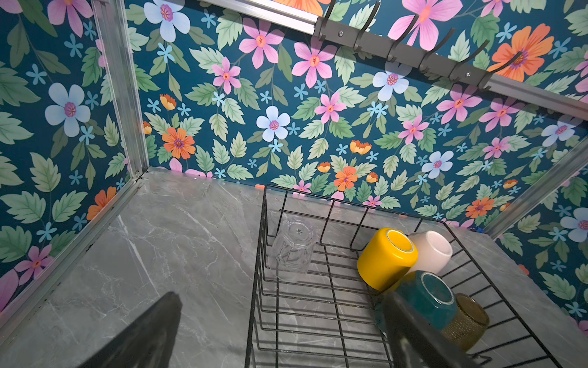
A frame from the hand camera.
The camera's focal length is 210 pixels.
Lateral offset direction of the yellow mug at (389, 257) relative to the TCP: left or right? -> right
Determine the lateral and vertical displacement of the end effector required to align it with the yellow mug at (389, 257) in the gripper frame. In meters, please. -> right by 0.198 m; down by 0.187 m
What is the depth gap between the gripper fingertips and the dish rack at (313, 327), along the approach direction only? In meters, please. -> 0.155 m
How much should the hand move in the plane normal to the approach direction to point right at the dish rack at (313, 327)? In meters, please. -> right by 0.057 m; down by 0.279 m
